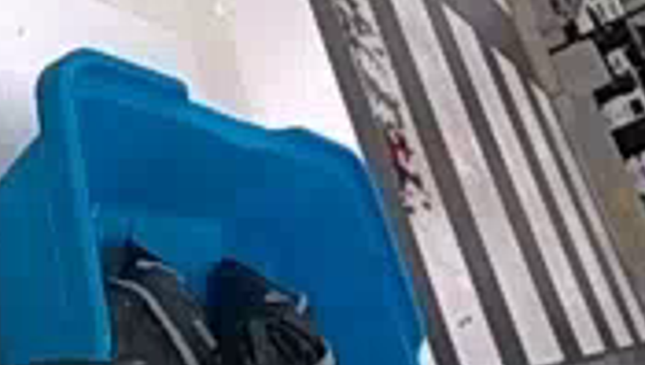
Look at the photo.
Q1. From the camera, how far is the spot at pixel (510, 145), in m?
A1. 4.69

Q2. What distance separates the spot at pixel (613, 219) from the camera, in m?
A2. 6.97

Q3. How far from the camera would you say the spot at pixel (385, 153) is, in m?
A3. 2.90

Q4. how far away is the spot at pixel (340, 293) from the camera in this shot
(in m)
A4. 0.47

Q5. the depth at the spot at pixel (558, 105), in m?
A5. 7.02

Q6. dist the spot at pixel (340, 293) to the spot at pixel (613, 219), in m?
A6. 7.01

